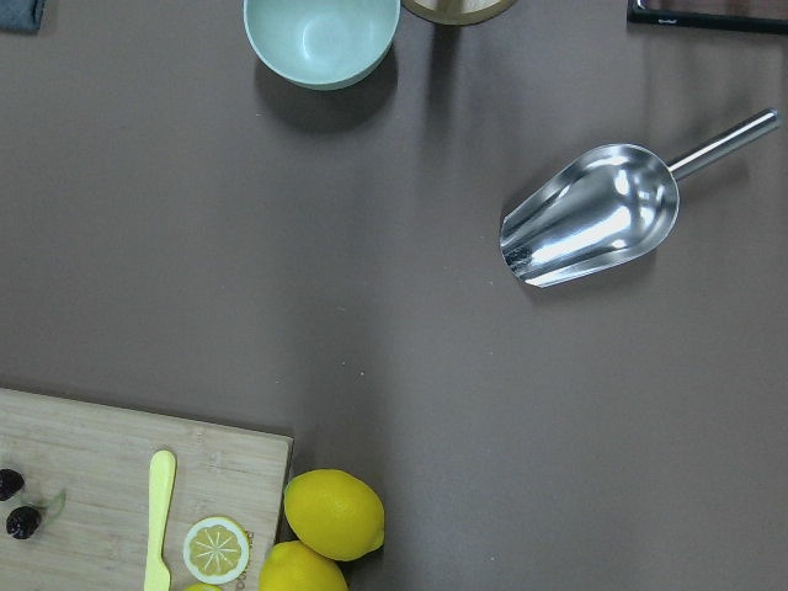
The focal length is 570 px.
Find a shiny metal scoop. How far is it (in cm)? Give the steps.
Pixel: (608, 208)
Edge pixels: (627, 144), (659, 241)
Apparent size = √((659 - 627)² + (241 - 144)²) = 102 px
Real size ≈ 8.5 cm
Distance from the camera = focal length · real size / apparent size = 570 · 8.5 / 102 = 47.5 cm
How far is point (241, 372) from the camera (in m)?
0.526
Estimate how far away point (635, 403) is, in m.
0.502
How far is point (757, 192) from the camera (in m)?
0.505
